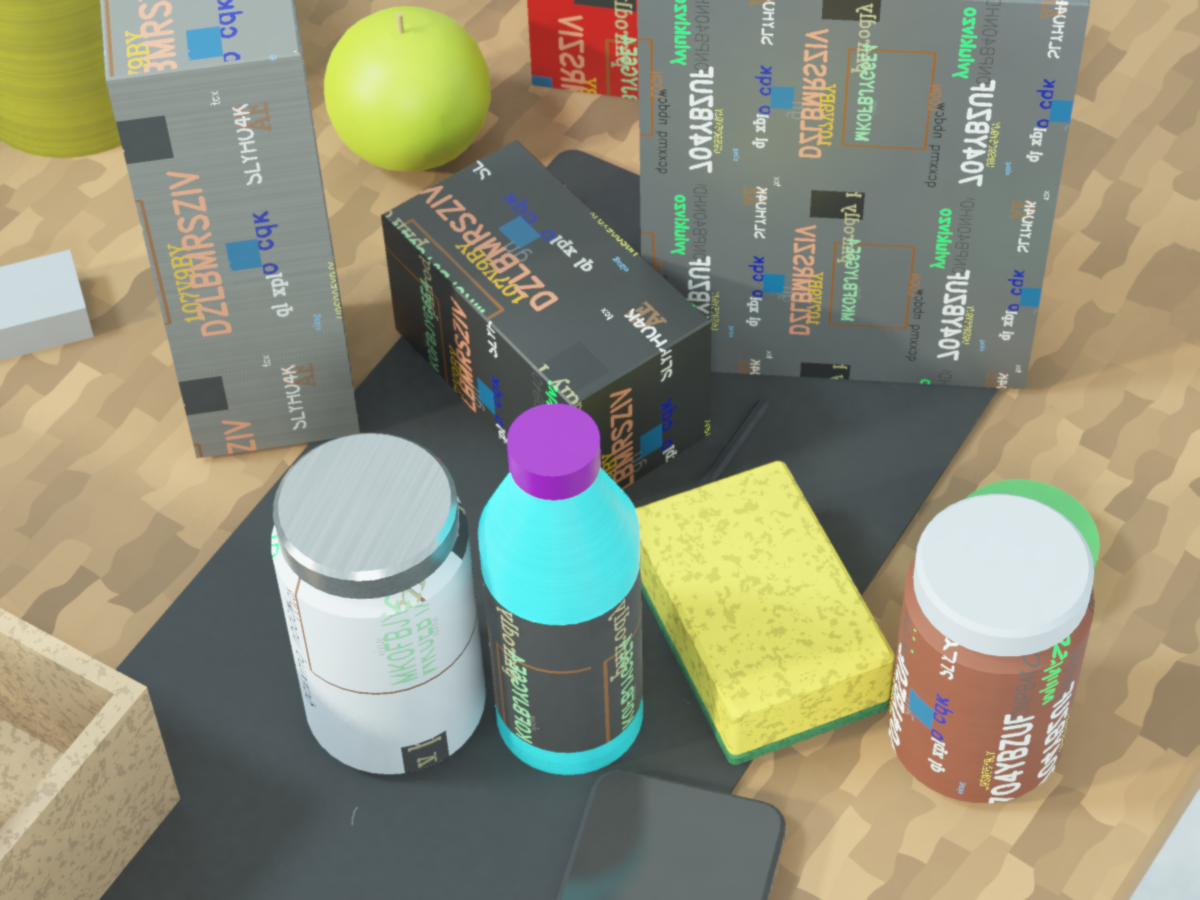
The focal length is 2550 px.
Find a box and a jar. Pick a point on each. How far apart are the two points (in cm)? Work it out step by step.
Box: at (233, 216), depth ≈ 92.6 cm
Jar: at (990, 647), depth ≈ 84.7 cm
Gap across the image ≈ 30.2 cm
Depth gap = 92.6 − 84.7 = 7.9 cm
Total distance = √(gap across the image² + depth gap²) = √(30.2² + 7.9²) = 31.2 cm
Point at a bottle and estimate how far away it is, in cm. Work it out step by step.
Location: (562, 597)
Edge pixels: (484, 596), (640, 582)
Span in pixels = √((640 − 484)² + (596 − 582)²) = 157 px
Real span ≈ 5.3 cm
Depth = focal length × real span / span in pixels = 2550 × 5.3 / 157 = 86.1 cm
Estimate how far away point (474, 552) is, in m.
0.999
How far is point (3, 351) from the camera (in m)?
1.065
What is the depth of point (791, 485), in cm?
97.1
